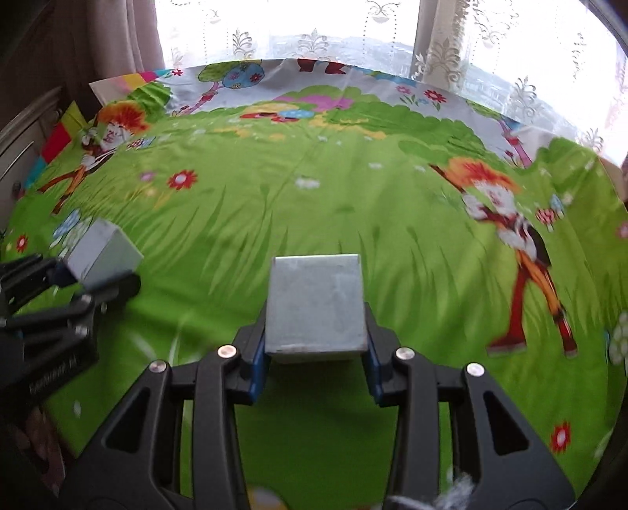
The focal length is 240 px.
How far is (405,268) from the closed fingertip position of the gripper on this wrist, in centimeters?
6.5

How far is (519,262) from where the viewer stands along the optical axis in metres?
0.15

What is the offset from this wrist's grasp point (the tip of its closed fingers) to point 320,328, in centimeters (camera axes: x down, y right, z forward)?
(-0.5, 0.0, -4.3)

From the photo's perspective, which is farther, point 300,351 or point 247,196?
point 247,196

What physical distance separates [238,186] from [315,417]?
7.29 inches

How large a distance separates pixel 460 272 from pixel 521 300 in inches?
2.44

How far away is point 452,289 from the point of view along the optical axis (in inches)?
5.53

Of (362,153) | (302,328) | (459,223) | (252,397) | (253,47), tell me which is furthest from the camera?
(253,47)

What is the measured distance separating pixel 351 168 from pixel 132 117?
1.433 ft

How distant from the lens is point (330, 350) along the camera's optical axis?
3.20 inches

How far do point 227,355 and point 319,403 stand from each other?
5.8 centimetres

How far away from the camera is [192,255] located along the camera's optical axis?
6.00 inches

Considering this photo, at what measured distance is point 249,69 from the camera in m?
0.41

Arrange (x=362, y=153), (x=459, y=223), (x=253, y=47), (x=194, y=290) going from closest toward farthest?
(x=194, y=290), (x=459, y=223), (x=362, y=153), (x=253, y=47)

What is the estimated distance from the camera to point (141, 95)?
0.33m

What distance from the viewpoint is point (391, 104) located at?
1.114 feet

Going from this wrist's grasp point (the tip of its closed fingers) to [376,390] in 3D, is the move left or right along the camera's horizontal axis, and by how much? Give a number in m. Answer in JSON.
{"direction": "right", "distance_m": 0.018}

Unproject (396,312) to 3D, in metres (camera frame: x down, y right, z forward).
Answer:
(0.039, 0.046, 0.131)

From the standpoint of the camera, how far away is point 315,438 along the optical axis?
8.7 cm

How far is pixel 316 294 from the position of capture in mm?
94

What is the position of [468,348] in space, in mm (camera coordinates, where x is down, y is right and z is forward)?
(62, 91, 115)

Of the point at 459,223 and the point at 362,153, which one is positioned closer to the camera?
the point at 459,223

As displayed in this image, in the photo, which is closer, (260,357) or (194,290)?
(260,357)

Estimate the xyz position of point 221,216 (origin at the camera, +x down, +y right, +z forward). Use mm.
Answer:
(-23, -74, 177)

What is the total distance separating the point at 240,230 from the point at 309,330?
0.10 m

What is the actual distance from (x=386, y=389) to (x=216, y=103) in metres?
0.49

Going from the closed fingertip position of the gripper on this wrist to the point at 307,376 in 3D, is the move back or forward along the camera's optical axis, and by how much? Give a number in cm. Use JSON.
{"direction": "back", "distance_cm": 2.1}
